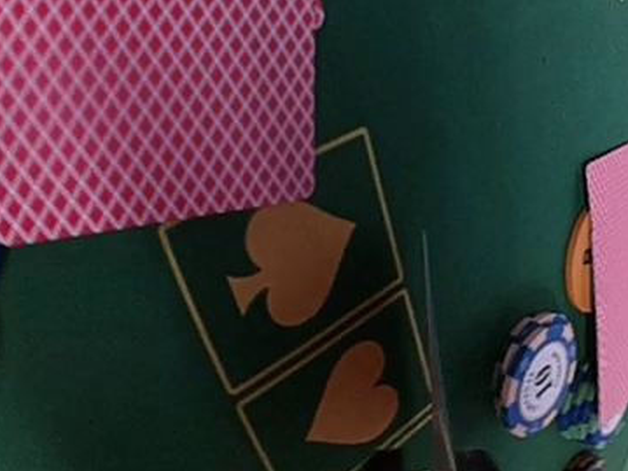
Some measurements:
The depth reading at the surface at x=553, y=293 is 20.3 cm.
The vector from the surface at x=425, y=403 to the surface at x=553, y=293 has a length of 6.9 cm.
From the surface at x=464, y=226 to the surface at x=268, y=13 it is 8.9 cm.
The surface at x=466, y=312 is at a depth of 17.4 cm.
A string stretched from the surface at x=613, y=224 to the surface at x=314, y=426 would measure 14.5 cm.
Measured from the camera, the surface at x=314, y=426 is 14.6 cm away.
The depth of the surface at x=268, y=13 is 10.5 cm.
